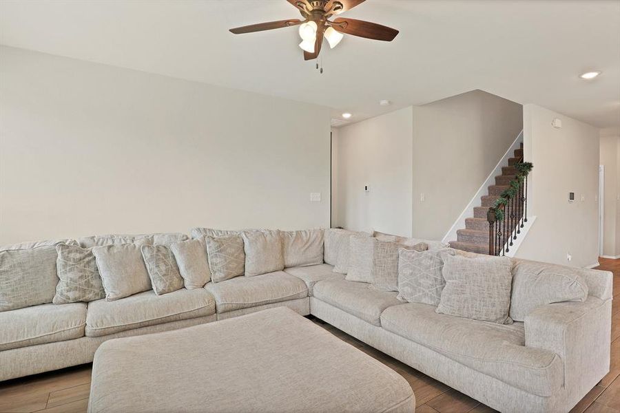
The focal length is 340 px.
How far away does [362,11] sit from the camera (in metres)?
2.47

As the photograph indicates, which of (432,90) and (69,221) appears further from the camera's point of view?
(432,90)

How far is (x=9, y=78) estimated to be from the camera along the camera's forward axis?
3105 millimetres

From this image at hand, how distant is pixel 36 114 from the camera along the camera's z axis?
3.21 metres

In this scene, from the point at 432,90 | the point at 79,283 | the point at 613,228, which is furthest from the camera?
the point at 613,228

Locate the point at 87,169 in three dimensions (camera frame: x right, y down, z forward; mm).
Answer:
(-2260, -375, 3455)

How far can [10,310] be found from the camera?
2404 millimetres

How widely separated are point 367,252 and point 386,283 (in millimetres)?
429

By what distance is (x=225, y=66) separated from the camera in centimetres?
352

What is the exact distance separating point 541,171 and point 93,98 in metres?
5.69

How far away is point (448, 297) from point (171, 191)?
307cm

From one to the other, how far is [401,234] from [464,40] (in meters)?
3.06

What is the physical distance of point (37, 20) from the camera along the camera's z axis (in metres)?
2.64

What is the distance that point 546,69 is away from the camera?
3438mm

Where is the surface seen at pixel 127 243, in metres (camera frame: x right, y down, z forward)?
(-1.65, 0.33, 3.07)

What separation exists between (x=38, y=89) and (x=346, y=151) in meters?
4.60

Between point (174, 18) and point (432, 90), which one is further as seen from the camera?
point (432, 90)

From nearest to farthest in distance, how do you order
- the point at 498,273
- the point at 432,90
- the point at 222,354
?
the point at 222,354 < the point at 498,273 < the point at 432,90

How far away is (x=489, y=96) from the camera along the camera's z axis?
6059 millimetres

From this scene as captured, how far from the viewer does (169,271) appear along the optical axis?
2951 millimetres

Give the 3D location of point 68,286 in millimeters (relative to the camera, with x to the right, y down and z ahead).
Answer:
(-1851, 615, 2604)

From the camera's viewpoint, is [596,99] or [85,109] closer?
[85,109]

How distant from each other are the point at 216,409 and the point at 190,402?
4.9 inches
